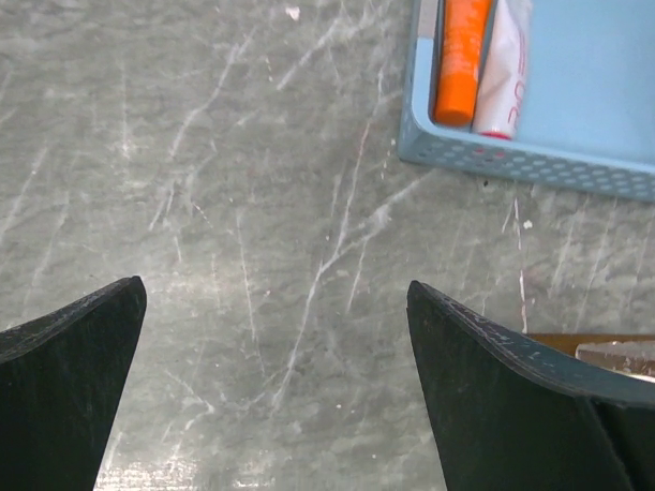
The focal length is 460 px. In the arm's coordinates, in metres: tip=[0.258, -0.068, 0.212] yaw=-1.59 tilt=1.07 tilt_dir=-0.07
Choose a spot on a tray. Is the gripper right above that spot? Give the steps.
Tray: pixel (633, 125)
Spot straight below the gripper: (257, 307)
Gap right in the image ≈ 0.314 m
Gap up in the image ≈ 0.157 m
Image right, in the arm's axes = (cos(yaw), sin(yaw)) = (cos(-1.59), sin(-1.59)) = (-0.019, -1.000)
Image up, in the arm's axes = (-sin(yaw), cos(yaw)) = (1.000, -0.019)
Move = gap right × image right + gap up × image up = 0.314 × (-0.019, -1.000) + 0.157 × (1.000, -0.019) = (0.151, -0.317) m
Target = tip + move = (0.258, -0.068) + (0.151, -0.317) = (0.409, -0.385) m
Distance to move = √(0.151² + (-0.317)²) = 0.351 m
Lined up (within 0.02 m)? 0.351 ≥ 0.02, so no
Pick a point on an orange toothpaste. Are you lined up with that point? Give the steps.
Orange toothpaste: pixel (469, 35)
Spot straight below the gripper: (257, 307)
Gap right in the image ≈ 0.160 m
Gap up in the image ≈ 0.214 m
Image right, in the arm's axes = (cos(yaw), sin(yaw)) = (cos(-1.59), sin(-1.59)) = (-0.019, -1.000)
Image up, in the arm's axes = (-sin(yaw), cos(yaw)) = (1.000, -0.019)
Move = gap right × image right + gap up × image up = 0.160 × (-0.019, -1.000) + 0.214 × (1.000, -0.019) = (0.211, -0.164) m
Target = tip + move = (0.258, -0.068) + (0.211, -0.164) = (0.469, -0.232) m
Distance to move = √(0.211² + (-0.164)²) = 0.267 m
Lined up (within 0.02 m)? 0.267 ≥ 0.02, so no
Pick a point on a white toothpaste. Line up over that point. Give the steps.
White toothpaste: pixel (500, 93)
Spot straight below the gripper: (257, 307)
Gap right in the image ≈ 0.179 m
Gap up in the image ≈ 0.163 m
Image right, in the arm's axes = (cos(yaw), sin(yaw)) = (cos(-1.59), sin(-1.59)) = (-0.019, -1.000)
Image up, in the arm's axes = (-sin(yaw), cos(yaw)) = (1.000, -0.019)
Move = gap right × image right + gap up × image up = 0.179 × (-0.019, -1.000) + 0.163 × (1.000, -0.019) = (0.160, -0.182) m
Target = tip + move = (0.258, -0.068) + (0.160, -0.182) = (0.418, -0.250) m
Distance to move = √(0.160² + (-0.182)²) = 0.242 m
Lined up to begin with (within 0.02 m)? 0.242 ≥ 0.02, so no
